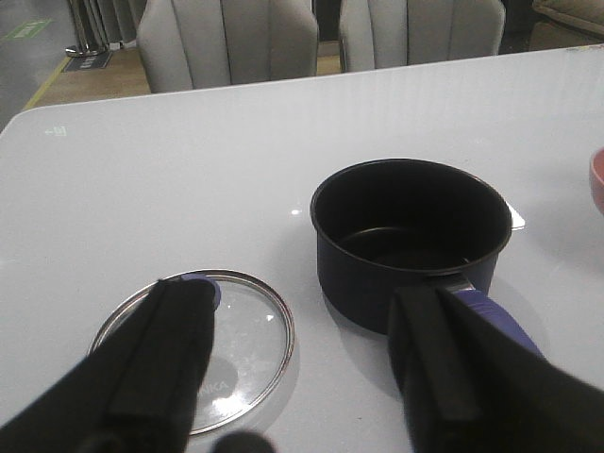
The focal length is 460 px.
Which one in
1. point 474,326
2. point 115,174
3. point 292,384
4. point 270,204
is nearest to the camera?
point 474,326

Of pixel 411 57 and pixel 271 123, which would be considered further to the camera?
pixel 411 57

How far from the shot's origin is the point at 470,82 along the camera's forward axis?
2.793 ft

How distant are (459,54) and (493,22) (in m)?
0.115

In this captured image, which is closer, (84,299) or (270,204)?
(84,299)

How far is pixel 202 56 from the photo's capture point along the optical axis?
1.251 m

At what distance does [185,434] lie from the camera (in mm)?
85

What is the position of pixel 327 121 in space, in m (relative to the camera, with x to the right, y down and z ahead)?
(0.039, -0.135, 0.743)

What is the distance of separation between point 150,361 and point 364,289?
0.302 meters

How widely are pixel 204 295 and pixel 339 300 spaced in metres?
0.317

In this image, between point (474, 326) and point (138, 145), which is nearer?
point (474, 326)

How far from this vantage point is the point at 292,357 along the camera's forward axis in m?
0.382

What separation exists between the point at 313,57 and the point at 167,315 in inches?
47.90

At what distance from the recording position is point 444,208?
0.458 m

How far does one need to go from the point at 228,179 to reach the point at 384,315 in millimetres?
313

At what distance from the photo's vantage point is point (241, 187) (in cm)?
59.6

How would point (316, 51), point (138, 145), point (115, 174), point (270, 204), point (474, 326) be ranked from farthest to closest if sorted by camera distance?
point (316, 51) → point (138, 145) → point (115, 174) → point (270, 204) → point (474, 326)

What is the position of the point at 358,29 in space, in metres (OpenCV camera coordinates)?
(0.146, -0.465, 1.230)

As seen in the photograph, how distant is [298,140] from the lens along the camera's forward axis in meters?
0.696

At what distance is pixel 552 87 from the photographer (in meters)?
0.816

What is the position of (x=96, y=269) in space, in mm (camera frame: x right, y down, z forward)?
(-212, 66, 480)

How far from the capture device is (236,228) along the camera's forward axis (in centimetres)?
52.3

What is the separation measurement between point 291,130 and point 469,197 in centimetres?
35.7
